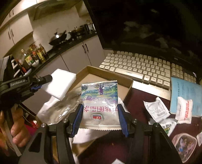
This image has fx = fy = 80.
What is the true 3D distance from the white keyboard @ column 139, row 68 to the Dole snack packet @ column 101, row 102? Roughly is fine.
approximately 8 in

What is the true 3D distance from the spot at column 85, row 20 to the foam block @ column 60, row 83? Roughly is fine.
approximately 72 in

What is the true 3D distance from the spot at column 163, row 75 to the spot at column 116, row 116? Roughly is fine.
approximately 9 in

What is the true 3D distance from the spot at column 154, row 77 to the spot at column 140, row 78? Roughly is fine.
approximately 2 in

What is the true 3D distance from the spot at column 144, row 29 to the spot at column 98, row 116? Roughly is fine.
approximately 12 in

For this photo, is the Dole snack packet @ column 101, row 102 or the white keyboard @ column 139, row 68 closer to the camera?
the Dole snack packet

